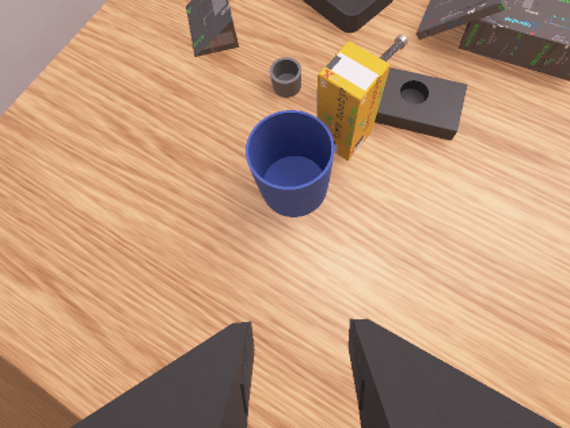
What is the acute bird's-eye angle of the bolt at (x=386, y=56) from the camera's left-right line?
Approximately 47 deg

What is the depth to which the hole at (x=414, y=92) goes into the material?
Approximately 1.2 centimetres

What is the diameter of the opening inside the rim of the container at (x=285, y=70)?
Approximately 2.4 centimetres

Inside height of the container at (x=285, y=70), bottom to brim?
Approximately 1.8 centimetres

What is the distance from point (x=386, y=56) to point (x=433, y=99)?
Approximately 6.7 centimetres

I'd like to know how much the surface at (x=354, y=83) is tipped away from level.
Approximately 0 deg

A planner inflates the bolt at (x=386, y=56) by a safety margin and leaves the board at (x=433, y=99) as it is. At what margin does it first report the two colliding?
Approximately 1.0 centimetres

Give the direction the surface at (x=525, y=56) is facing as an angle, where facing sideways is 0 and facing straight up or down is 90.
Approximately 0 deg

